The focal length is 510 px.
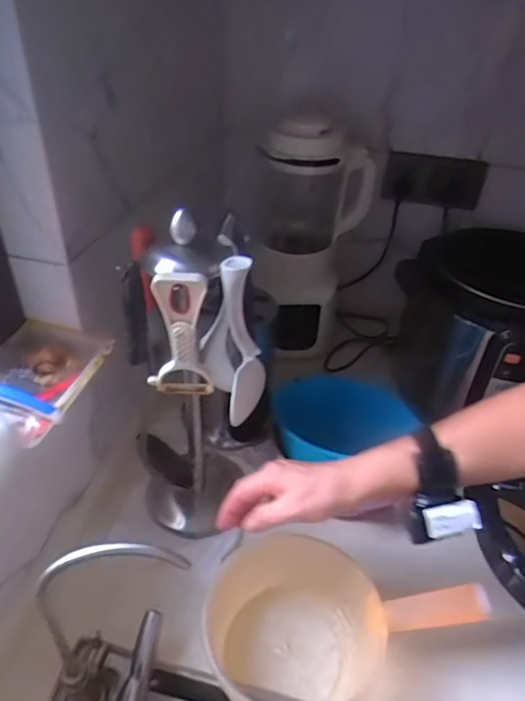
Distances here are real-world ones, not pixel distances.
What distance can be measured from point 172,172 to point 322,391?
0.438m

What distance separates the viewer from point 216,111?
756 millimetres

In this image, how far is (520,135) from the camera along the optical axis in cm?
84.9

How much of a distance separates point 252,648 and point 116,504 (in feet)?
0.835

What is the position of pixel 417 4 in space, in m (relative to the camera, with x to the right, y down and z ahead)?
(0.180, -0.403, 0.595)

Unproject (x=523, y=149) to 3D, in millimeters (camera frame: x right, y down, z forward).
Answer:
(445, -342, 869)

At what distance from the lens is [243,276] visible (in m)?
0.477

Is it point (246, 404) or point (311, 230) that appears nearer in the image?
point (246, 404)

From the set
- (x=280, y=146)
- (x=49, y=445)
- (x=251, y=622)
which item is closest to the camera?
(x=251, y=622)

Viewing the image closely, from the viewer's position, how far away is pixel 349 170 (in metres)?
0.869

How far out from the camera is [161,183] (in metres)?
0.862

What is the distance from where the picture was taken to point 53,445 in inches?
26.11

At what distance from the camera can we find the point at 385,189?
3.086ft

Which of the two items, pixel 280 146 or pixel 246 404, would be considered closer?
pixel 246 404

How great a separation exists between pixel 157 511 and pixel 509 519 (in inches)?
18.50

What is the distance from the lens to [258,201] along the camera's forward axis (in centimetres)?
94.9

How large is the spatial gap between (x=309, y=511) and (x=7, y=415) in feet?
0.932

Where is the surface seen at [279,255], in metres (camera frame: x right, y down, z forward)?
(0.031, -0.169, 0.914)

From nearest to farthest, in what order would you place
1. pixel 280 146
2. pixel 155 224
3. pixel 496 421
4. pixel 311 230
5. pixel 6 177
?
pixel 496 421, pixel 6 177, pixel 280 146, pixel 155 224, pixel 311 230

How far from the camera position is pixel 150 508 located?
70.4cm

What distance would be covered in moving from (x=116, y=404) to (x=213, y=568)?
0.250 meters

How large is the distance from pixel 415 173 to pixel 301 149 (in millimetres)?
250
